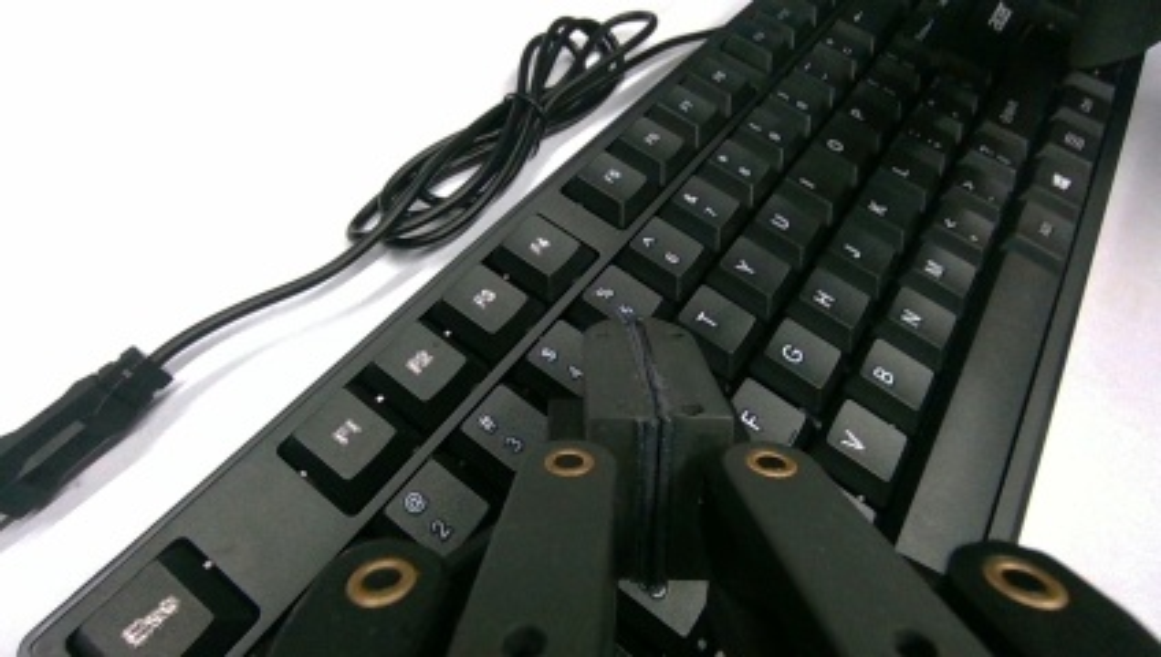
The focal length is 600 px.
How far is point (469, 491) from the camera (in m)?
0.102
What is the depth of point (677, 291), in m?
0.132
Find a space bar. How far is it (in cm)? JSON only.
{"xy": [948, 513], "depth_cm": 11.2}
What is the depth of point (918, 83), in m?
0.187
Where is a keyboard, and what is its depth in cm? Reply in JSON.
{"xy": [833, 203], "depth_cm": 15.1}
